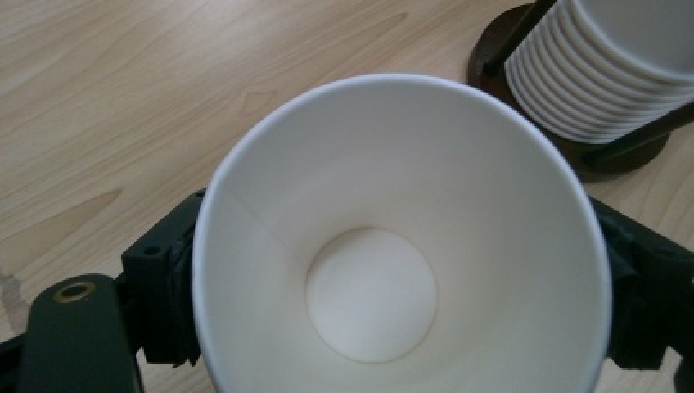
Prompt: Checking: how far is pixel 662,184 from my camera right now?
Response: 18.2 cm

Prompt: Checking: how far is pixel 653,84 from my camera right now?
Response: 13.0 cm

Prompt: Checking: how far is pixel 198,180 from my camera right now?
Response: 15.9 cm

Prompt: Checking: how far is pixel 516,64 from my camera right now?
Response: 17.1 cm

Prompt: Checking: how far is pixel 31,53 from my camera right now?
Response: 17.3 cm

